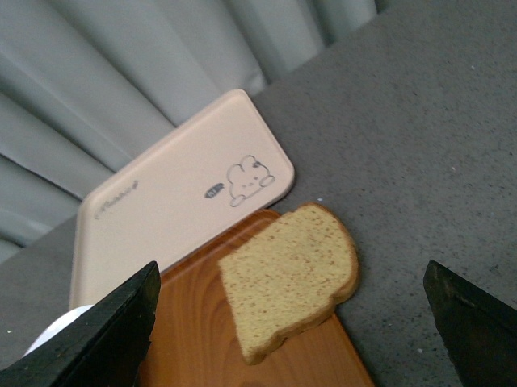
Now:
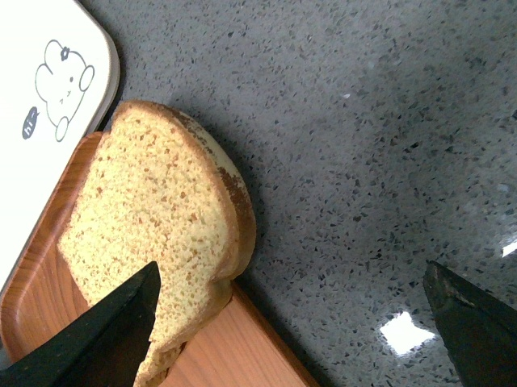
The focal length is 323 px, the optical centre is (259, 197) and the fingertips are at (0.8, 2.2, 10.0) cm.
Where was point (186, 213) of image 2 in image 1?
[328, 260]
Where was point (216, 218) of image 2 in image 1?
[346, 265]
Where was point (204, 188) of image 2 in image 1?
[343, 250]
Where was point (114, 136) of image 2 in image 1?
[295, 214]
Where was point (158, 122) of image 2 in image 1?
[326, 216]
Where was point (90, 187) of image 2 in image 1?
[264, 234]
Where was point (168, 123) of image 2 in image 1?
[332, 218]
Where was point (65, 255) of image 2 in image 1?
[222, 268]
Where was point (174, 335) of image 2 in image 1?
[295, 322]
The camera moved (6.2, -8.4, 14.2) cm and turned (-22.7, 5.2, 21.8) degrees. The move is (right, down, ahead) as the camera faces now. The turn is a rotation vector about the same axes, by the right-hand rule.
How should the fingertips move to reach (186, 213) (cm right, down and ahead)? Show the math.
Same point in image 1: (328, 260)
Lens distortion: small
With the camera's turn undone = (328, 260) rotated by (22.7, -5.2, -21.8) degrees = (293, 108)
Shift in x = 293 - 186 = 107 px
Pixels from centre = 293 - 259 = 34 px
Depth = (focal length * move right - pixels from centre * move ahead) / shift = (323 * 6.2 - 34 * 14.2) / 107 = (2002.6 - 482.8) / 107 = 1519.8 / 107 = 14.2 cm
Right of the camera = (x - centre x) * depth / focal length = (186 - 259) * 14.2 / 323 = -3.2 cm
Down from the camera = (y - centre y) * depth / focal length = (213 - 197) * 14.2 / 323 = 0.7 cm
Offset = (right, down, depth) - fingertips = (-3.2, 0.7, 14.2) - (0.8, 2.2, 10.0) = (-4.0, -1.5, 4.2) cm
Between the fingers? no
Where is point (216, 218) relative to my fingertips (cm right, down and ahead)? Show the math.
Same point in image 1: (346, 265)
Lens distortion: small
With the camera's turn undone = (346, 265) rotated by (22.7, -5.2, -21.8) degrees = (311, 107)
Shift in y = 107 - 218 = -111 px
Pixels from centre = 107 - 197 = -90 px
Depth = (focal length * move down - pixels from centre * move ahead) / shift = (323 * (-8.4) - (-90) * 14.2) / (-111) = (-2713.2 - (-1278)) / (-111) = -1435.2 / (-111) = 12.9 cm
Right of the camera = (x - centre x) * depth / focal length = (216 - 259) * 12.9 / 323 = -1.7 cm
Down from the camera = (y - centre y) * depth / focal length = (218 - 197) * 12.9 / 323 = 0.8 cm
Offset = (right, down, depth) - fingertips = (-1.7, 0.8, 12.9) - (0.8, 2.2, 10.0) = (-2.5, -1.4, 2.9) cm
Between the fingers? no
